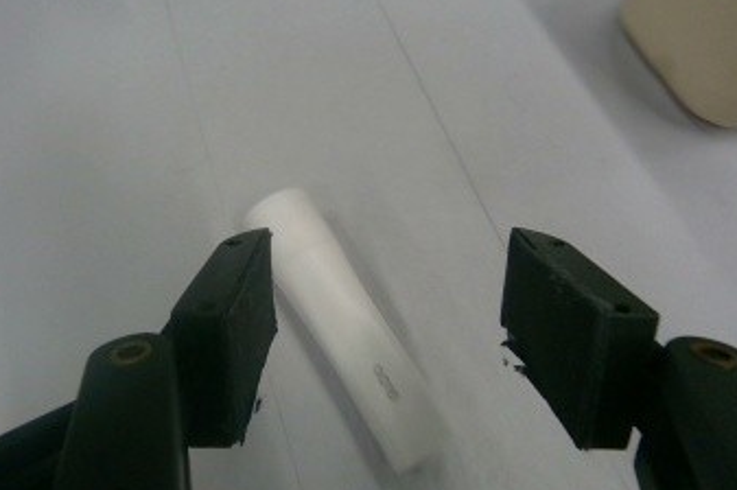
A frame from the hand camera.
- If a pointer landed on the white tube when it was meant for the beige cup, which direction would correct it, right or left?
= right
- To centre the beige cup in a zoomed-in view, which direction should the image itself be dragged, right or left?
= left
